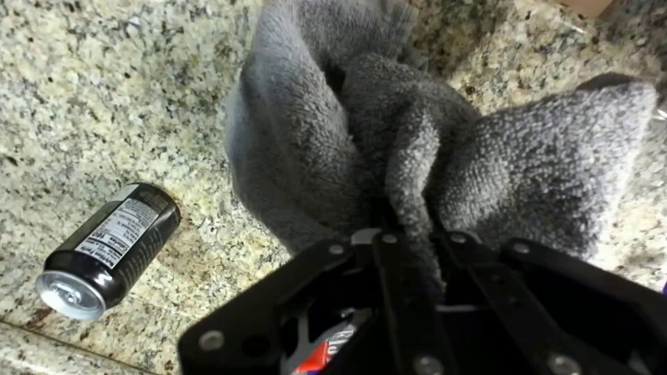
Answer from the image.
Operator: Is the pale speckled counter at pixel 104,120 more distant from the camera than 0.5m? Return a boolean.
Robot: false
Operator: Range to the black can at pixel 112,249 (m)?
Robot: roughly 0.310m
Operator: If I'm looking through this camera, how far away is the surface at 152,353 (m)?
Robot: roughly 0.449m
Operator: So how far away from us is the surface at 36,142 in this picture (m)?
Robot: roughly 0.378m
Operator: So how far away from us is the surface at 147,45 in this picture (m)?
Robot: roughly 0.307m
Operator: Is the surface at 223,300 in excess of 1m from the lens? Return a boolean.
Robot: false
